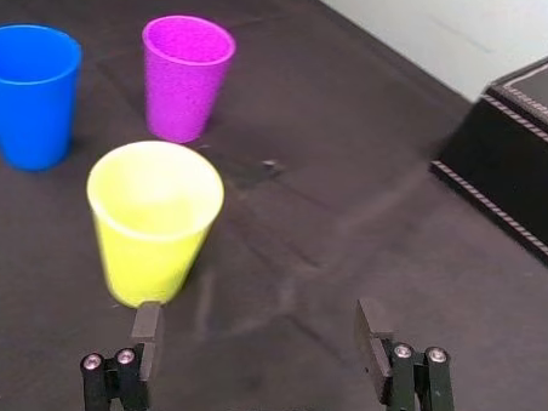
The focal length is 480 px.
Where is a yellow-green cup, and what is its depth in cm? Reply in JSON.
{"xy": [154, 221], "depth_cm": 28.0}
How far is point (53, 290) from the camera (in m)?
0.272
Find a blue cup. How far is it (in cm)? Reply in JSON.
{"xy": [24, 93], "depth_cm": 27.2}
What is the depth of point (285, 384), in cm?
26.1
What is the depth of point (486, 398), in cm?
28.0
